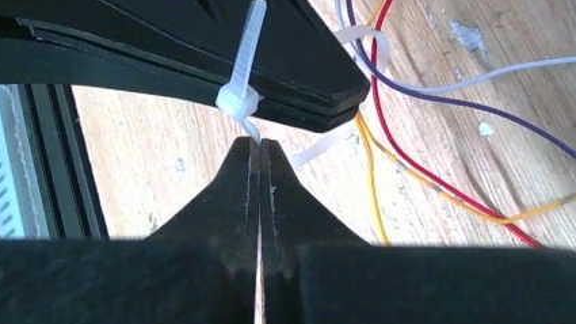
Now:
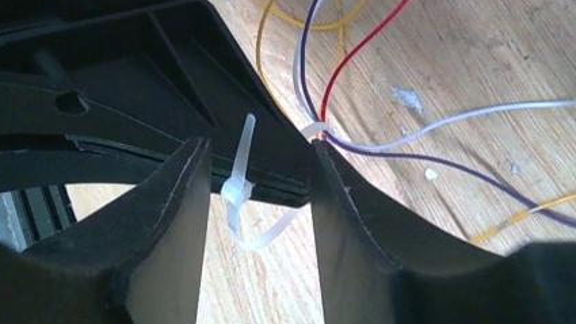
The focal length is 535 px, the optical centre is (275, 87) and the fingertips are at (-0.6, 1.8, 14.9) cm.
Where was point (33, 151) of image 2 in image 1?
out of view
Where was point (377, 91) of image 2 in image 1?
[432, 25]
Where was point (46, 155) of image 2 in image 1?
out of view
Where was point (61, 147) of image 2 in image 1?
[13, 34]
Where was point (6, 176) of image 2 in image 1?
out of view
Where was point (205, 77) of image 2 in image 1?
out of view
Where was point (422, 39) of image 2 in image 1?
out of view
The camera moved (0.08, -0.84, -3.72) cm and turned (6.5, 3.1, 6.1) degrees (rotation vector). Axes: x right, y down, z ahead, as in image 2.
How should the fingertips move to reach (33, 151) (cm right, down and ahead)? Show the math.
In image 1: out of view, so can't triangulate
Depth by eye ≈ 16.0 cm
Right of the camera = (x - centre x) × depth / focal length = (33 - 275) × 16.0 / 535 = -7.2 cm
Down from the camera = (y - centre y) × depth / focal length = (151 - 87) × 16.0 / 535 = 1.9 cm
Offset = (right, down, depth) - fingertips = (-7.2, 1.9, 16.0) - (-0.6, 1.8, 14.9) = (-6.6, 0.1, 1.1) cm
Would closing now pinch that exact spot? no
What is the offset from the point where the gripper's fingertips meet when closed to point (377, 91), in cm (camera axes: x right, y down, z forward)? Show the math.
In image 1: (432, 25)
Lens distortion: small
With the camera's turn undone = (432, 25) rotated by (-6.5, -3.1, -6.1) degrees = (396, 72)
Parallax in x = 396 - 377 = 19 px
Pixels from centre = 396 - 275 = 121 px
Depth = (focal length × move right - pixels from centre × move ahead) / parallax = (535 × 0.08 - 121 × (-3.72)) / 19 = (42.8 - (-450.12)) / 19 = 492.92 / 19 = 25.9 cm
Right of the camera = (x - centre x) × depth / focal length = (377 - 275) × 25.9 / 535 = 4.9 cm
Down from the camera = (y - centre y) × depth / focal length = (91 - 87) × 25.9 / 535 = 0.2 cm
Offset = (right, down, depth) - fingertips = (4.9, 0.2, 25.9) - (-0.6, 1.8, 14.9) = (5.5, -1.6, 11.0) cm
Would closing now pinch that exact spot? no
